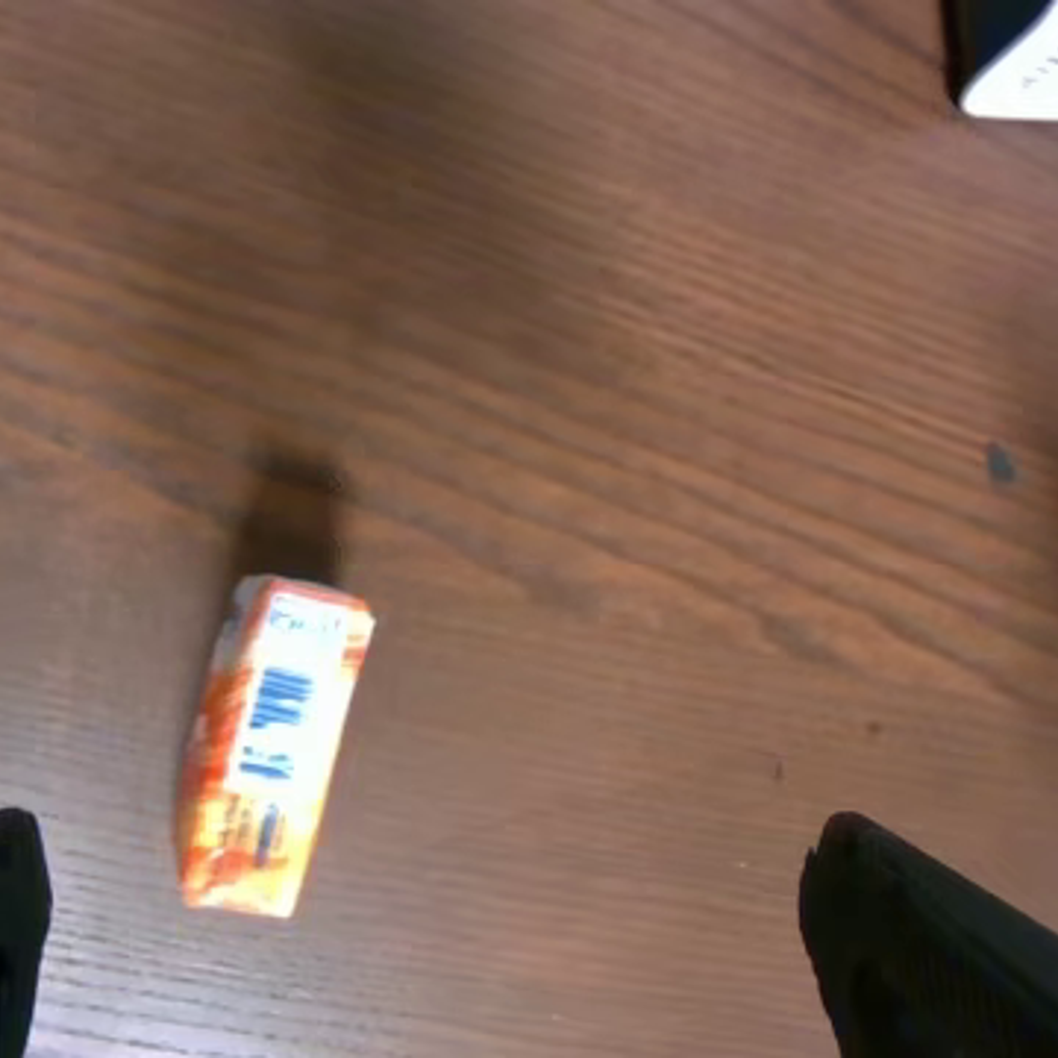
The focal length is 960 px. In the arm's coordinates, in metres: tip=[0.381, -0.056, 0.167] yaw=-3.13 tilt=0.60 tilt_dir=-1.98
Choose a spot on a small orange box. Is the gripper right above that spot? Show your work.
Small orange box: pixel (298, 633)
Where the gripper would land: (264, 723)
Error right in the picture ≈ 0.007 m
Error up in the picture ≈ 0.020 m
Picture right, in the arm's axes = (cos(yaw), sin(yaw)) = (cos(-3.13), sin(-3.13)) = (-1.000, -0.012)
Picture up, in the arm's axes = (-sin(yaw), cos(yaw)) = (0.012, -1.000)
Move = error right × picture right + error up × picture up = 0.007 × (-1.000, -0.012) + 0.020 × (0.012, -1.000) = (-0.007, -0.020) m
New position = tip + move = (0.381, -0.056) + (-0.007, -0.020) = (0.374, -0.076) m
Distance to move = √((-0.007)² + (-0.020)²) = 0.021 m
Lined up (within 0.02 m)? 0.021 ≥ 0.02, so no
